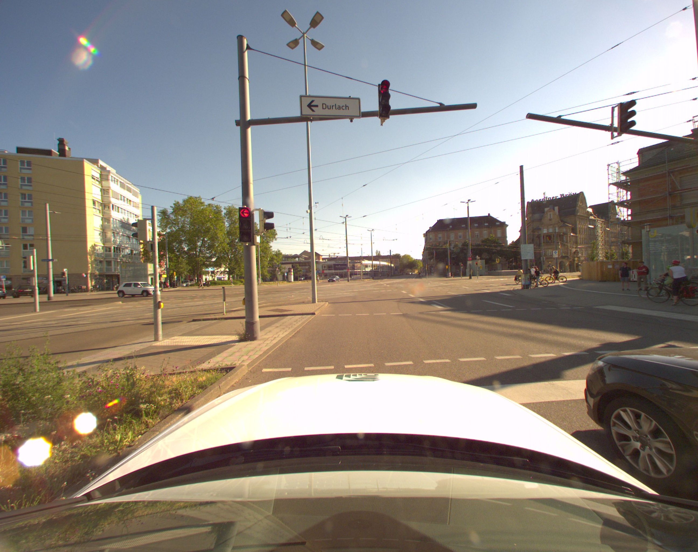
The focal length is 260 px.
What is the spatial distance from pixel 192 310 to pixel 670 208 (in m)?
39.6

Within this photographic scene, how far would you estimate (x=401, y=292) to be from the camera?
21337mm

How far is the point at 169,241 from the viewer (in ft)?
177

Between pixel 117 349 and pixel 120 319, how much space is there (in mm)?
6537

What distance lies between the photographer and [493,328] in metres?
7.30

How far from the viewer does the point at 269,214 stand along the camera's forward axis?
20.7 ft

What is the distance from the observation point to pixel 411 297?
17.2m

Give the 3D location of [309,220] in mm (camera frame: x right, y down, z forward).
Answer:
(-2339, -2800, 13803)

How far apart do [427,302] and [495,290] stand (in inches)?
420

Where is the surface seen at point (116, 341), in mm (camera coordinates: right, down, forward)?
(-6404, 1789, 7034)

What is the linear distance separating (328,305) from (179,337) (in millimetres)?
7182

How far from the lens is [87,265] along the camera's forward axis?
1785 inches

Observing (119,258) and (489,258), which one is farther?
(489,258)

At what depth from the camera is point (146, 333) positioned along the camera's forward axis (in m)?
8.01

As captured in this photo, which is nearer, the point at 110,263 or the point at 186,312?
the point at 186,312

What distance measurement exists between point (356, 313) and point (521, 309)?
7.18 m

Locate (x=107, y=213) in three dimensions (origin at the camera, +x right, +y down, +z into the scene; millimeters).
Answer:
(-47097, -11410, 49960)

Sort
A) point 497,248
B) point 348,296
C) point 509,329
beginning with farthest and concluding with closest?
point 497,248 > point 348,296 > point 509,329

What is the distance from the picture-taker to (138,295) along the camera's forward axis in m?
27.0

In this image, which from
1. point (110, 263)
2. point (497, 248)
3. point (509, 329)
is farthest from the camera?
point (497, 248)

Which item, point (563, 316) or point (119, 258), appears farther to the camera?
point (119, 258)

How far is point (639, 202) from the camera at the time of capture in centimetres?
2619

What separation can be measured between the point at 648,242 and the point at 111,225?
75.6m
